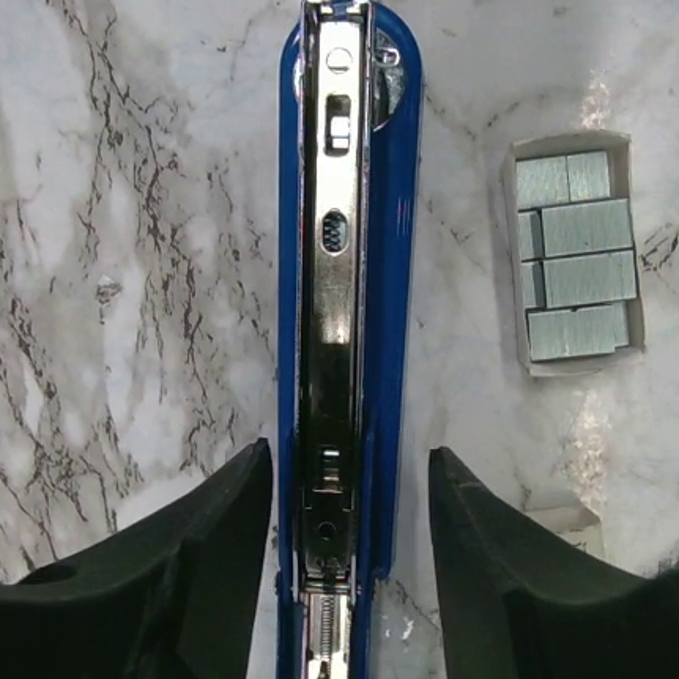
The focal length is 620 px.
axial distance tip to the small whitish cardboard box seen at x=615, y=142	6.3 cm
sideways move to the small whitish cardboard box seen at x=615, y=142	right by 6.6 cm
